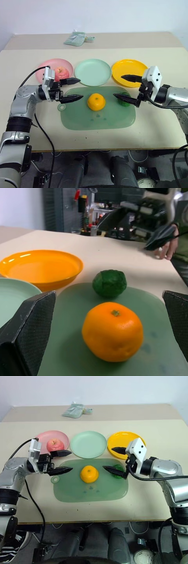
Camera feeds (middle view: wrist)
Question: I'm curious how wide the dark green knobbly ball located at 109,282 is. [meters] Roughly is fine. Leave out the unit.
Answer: 0.07

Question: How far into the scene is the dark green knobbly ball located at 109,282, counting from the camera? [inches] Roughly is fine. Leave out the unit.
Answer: 11

